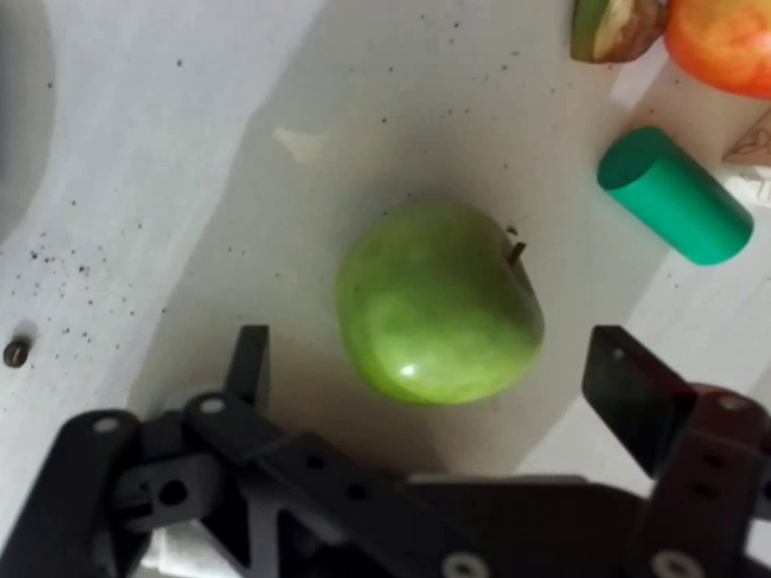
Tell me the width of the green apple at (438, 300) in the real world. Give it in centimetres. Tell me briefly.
The real-world width of the green apple at (438, 300) is close to 7 centimetres.
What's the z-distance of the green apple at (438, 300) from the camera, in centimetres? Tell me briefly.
Measured from the camera, the green apple at (438, 300) is 19 centimetres away.
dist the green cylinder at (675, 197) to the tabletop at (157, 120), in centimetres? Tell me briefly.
The distance of the green cylinder at (675, 197) from the tabletop at (157, 120) is about 19 centimetres.
